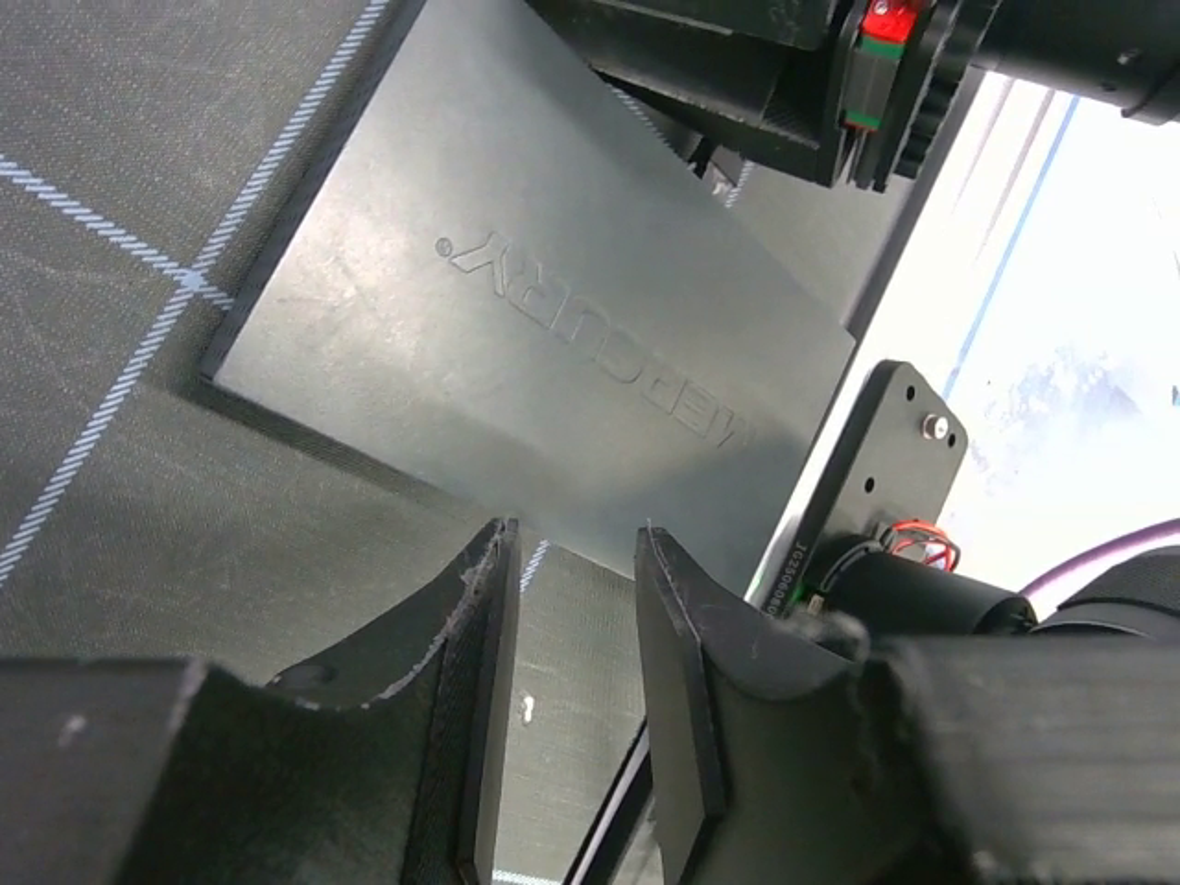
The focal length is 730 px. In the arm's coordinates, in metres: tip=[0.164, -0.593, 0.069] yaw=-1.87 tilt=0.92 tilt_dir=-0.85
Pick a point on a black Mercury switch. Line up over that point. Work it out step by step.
Black Mercury switch: at (535, 314)
Spot straight below the gripper: (517, 512)
Error right in the picture ~ 0.004 m
Error up in the picture ~ 0.046 m
Picture right, in the arm's axes = (cos(yaw), sin(yaw)) = (cos(-1.87), sin(-1.87)) = (-0.295, -0.956)
Picture up, in the arm's axes = (-sin(yaw), cos(yaw)) = (0.956, -0.295)
Move = error right * picture right + error up * picture up = 0.004 * (-0.295, -0.956) + 0.046 * (0.956, -0.295) = (0.043, -0.017) m
Target = tip + move = (0.164, -0.593) + (0.043, -0.017) = (0.207, -0.610) m
Length of the move = sqrt(0.043**2 + (-0.017)**2) = 0.046 m
Lined up already (within 0.02 m)? 0.046 >= 0.02, so no
